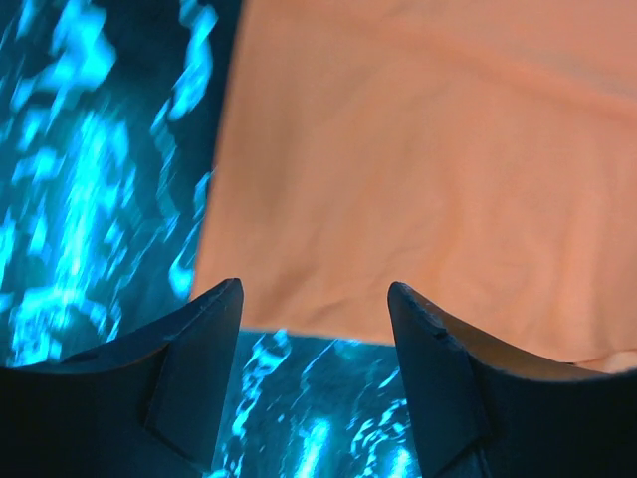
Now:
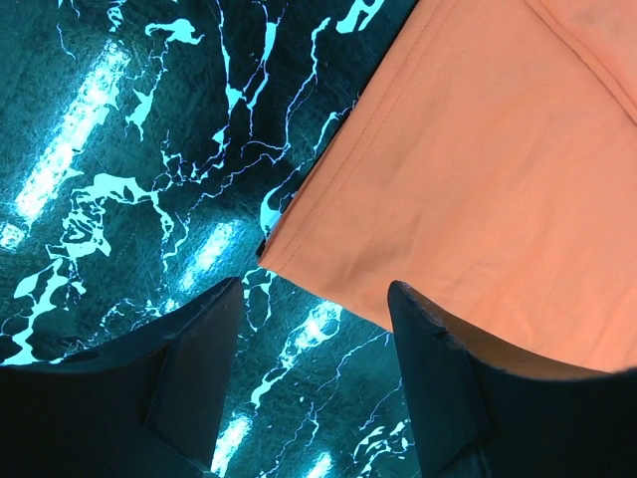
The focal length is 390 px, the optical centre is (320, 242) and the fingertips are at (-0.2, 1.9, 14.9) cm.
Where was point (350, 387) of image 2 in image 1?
[324, 396]
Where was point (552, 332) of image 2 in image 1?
[506, 285]
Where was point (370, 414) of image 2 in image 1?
[353, 413]
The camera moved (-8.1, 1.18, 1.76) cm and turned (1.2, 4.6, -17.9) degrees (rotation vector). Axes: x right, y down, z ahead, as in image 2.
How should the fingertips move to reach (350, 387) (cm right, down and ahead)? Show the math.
In image 1: (324, 396)
Lens distortion: small
Corrected for the turn = (324, 396) rotated by (-1.2, -4.6, 17.9) degrees = (243, 395)
Shift in x = 243 - 350 = -107 px
Pixels from centre = 243 - 320 = -77 px
Depth = (focal length × move right - pixels from centre × move ahead) / shift = (390 × (-8.1) - (-77) × 1.76) / (-107) = (-3159 - (-135.52)) / (-107) = -3023.48 / (-107) = 28.3 cm
Right of the camera = (x - centre x) × depth / focal length = (350 - 320) × 28.3 / 390 = 2.2 cm
Down from the camera = (y - centre y) × depth / focal length = (387 - 242) × 28.3 / 390 = 10.5 cm
Offset = (right, down, depth) - fingertips = (2.2, 10.5, 28.3) - (-0.2, 1.9, 14.9) = (2.4, 8.6, 13.4) cm
Between the fingers? no
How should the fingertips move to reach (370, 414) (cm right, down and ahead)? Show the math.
In image 1: (353, 413)
Lens distortion: small
Corrected for the turn = (353, 413) rotated by (-1.2, -4.6, 17.9) degrees = (266, 420)
Shift in x = 266 - 370 = -104 px
Pixels from centre = 266 - 320 = -54 px
Depth = (focal length × move right - pixels from centre × move ahead) / shift = (390 × (-8.1) - (-54) × 1.76) / (-104) = (-3159 - (-95.04)) / (-104) = -3063.96 / (-104) = 29.5 cm
Right of the camera ≈ 3.9 cm
Down from the camera ≈ 13.1 cm
Offset = (right, down, depth) - fingertips = (3.9, 13.1, 29.5) - (-0.2, 1.9, 14.9) = (4.1, 11.2, 14.6) cm
Between the fingers? no
